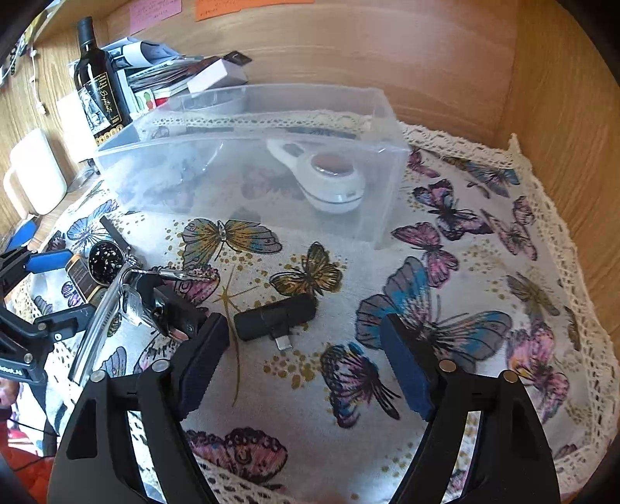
viewer distance to point x=295, y=293 (centimetres) = 13.9
viewer distance to point x=416, y=133 (centimetres) = 26.1
viewer distance to point x=173, y=85 (centimetres) = 25.2
viewer distance to point x=433, y=312 (centimetres) = 12.7
